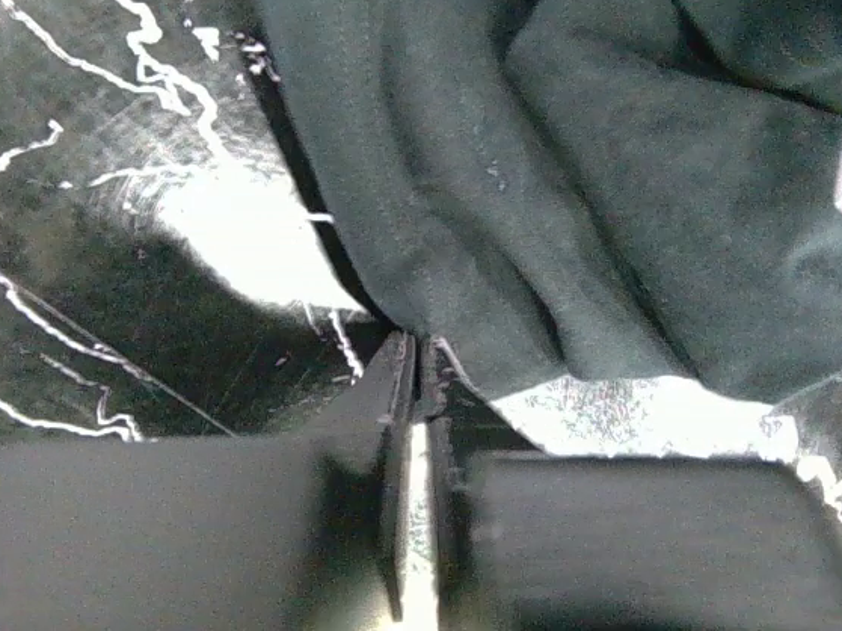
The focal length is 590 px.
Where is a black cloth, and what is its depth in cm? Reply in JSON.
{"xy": [569, 139], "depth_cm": 13.7}
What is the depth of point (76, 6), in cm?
11.0
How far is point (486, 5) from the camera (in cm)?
14.1
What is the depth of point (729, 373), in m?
0.15
